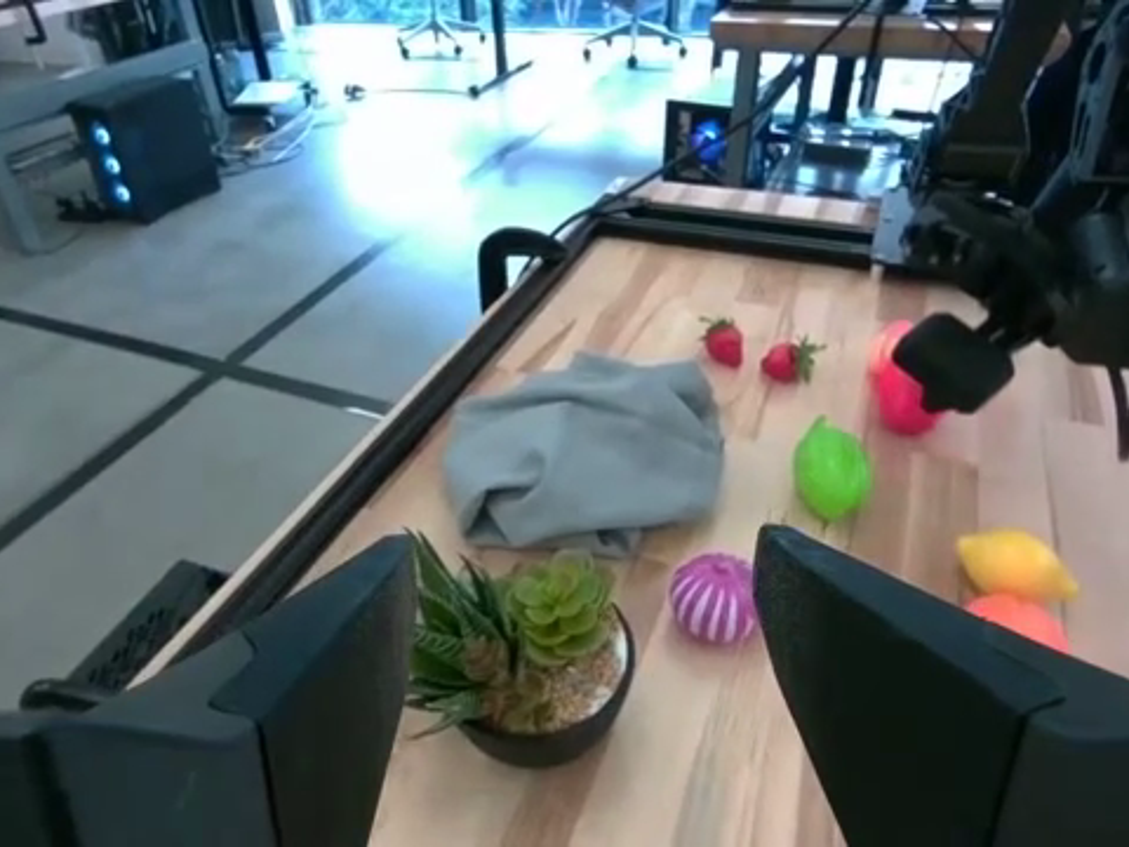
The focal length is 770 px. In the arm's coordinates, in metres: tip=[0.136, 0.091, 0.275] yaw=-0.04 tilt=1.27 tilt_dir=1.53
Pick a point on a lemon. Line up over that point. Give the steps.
Lemon: at (1012, 565)
Going straight down, the gripper lands: below the picture
Error right in the picture ≈ 0.273 m
Error up in the picture ≈ 0.225 m
Picture right, in the arm's axes = (cos(yaw), sin(yaw)) = (cos(-0.04), sin(-0.04)) = (0.999, -0.040)
Picture up, in the arm's axes = (-sin(yaw), cos(yaw)) = (0.040, 0.999)
Move = error right × picture right + error up × picture up = 0.273 × (0.999, -0.040) + 0.225 × (0.040, 0.999) = (0.282, 0.214) m
New position = tip + move = (0.136, 0.091) + (0.282, 0.214) = (0.418, 0.305) m
Length of the move = √(0.282² + 0.214²) = 0.354 m
Lined up to begin with (within 0.02 m)? 0.354 ≥ 0.02, so no
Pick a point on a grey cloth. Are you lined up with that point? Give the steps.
Grey cloth: at (584, 455)
Going straight down, the gripper lands: below the picture
Error right in the picture ≈ 0.033 m
Error up in the picture ≈ 0.319 m
Picture right, in the arm's axes = (cos(yaw), sin(yaw)) = (cos(-0.04), sin(-0.04)) = (0.999, -0.040)
Picture up, in the arm's axes = (-sin(yaw), cos(yaw)) = (0.040, 0.999)
Move = error right × picture right + error up × picture up = 0.033 × (0.999, -0.040) + 0.319 × (0.040, 0.999) = (0.046, 0.317) m
New position = tip + move = (0.136, 0.091) + (0.046, 0.317) = (0.182, 0.408) m
Length of the move = √(0.046² + 0.317²) = 0.320 m
Lined up (within 0.02 m)? 0.320 ≥ 0.02, so no
